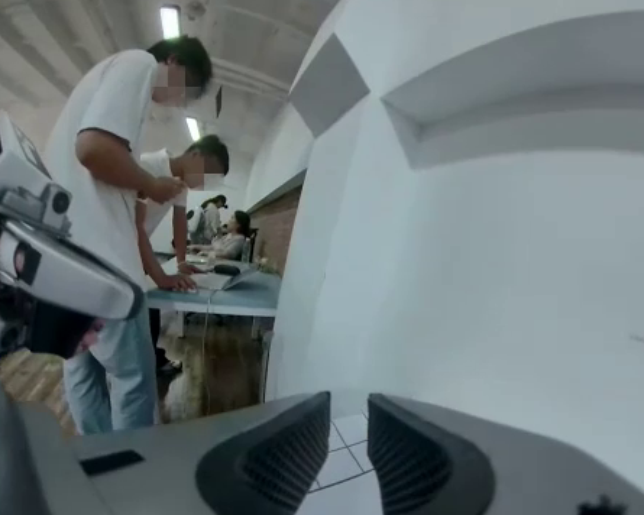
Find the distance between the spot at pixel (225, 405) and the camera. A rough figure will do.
approximately 108 cm
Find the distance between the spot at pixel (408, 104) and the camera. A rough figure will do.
approximately 52 cm
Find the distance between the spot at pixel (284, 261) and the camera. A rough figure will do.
approximately 171 cm
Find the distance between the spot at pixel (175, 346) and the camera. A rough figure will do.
approximately 153 cm
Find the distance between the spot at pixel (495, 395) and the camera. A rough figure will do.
approximately 27 cm
